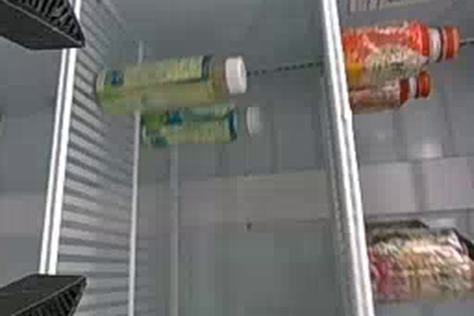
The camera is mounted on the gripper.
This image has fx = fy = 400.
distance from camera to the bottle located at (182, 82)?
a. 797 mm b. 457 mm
b. 457 mm
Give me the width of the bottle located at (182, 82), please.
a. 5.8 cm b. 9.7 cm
a. 5.8 cm
